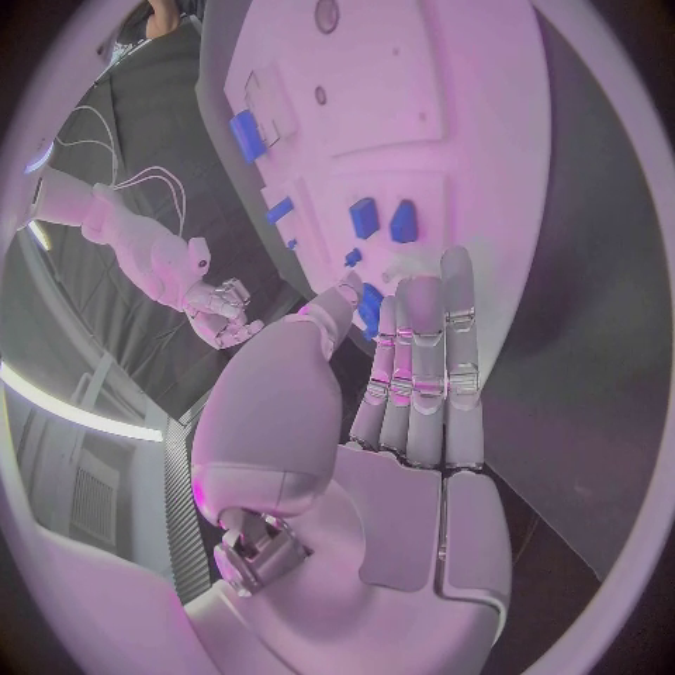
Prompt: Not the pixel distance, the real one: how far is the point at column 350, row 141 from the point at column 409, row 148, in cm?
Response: ~4.6 cm

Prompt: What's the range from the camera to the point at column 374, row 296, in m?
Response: ~0.217 m

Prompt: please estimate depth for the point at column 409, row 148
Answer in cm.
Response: ~8.8 cm

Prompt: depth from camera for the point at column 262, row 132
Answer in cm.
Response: ~16.7 cm

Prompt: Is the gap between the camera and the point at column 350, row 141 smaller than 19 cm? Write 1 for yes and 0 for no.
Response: 1

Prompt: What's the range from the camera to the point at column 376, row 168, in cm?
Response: ~11.5 cm

